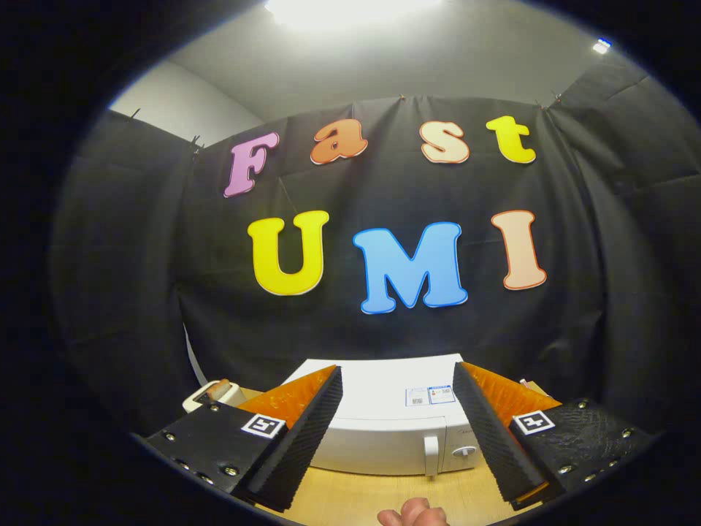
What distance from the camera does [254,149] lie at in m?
0.90

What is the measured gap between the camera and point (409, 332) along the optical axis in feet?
2.23

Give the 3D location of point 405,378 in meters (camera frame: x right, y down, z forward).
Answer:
(0.103, 0.271, 0.428)

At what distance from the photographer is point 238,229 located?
84.4 centimetres

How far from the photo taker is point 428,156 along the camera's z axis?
0.74 metres

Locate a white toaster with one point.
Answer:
(212,393)

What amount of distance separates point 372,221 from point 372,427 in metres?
0.64

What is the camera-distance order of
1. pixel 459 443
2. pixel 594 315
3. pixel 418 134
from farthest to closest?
pixel 418 134, pixel 594 315, pixel 459 443

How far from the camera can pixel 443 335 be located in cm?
65.7

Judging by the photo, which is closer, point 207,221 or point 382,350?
point 382,350

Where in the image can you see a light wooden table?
(377,497)

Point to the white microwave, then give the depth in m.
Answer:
[377,432], 0.279 m

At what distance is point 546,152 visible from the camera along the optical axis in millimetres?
610

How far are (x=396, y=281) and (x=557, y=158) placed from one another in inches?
33.60

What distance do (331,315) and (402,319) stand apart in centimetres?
22.1

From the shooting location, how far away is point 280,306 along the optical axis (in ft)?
2.53

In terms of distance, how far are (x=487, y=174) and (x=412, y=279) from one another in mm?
512

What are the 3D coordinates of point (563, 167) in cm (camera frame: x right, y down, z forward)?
(77.3, -44.5, 56.4)

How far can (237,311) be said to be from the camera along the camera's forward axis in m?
0.80
